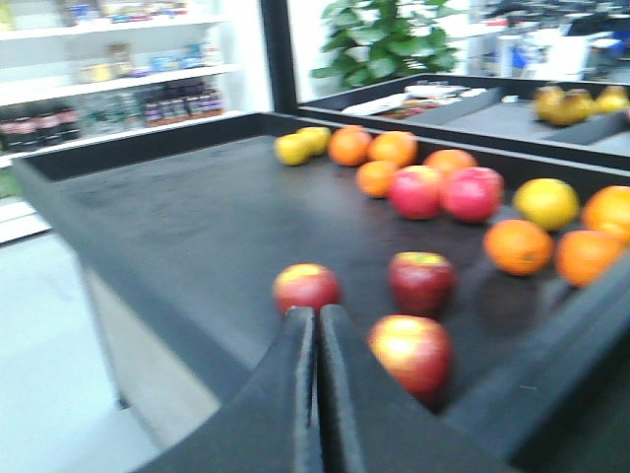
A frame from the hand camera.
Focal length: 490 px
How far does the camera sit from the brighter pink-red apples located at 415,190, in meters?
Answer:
0.822 meters
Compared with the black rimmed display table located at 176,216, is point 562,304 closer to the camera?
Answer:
Yes
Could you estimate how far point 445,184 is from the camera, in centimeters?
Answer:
83.4 centimeters
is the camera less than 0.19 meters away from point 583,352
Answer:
No
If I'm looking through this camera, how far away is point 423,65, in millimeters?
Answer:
2898 millimeters
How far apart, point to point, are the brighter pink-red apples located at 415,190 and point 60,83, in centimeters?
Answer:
280.7 centimeters
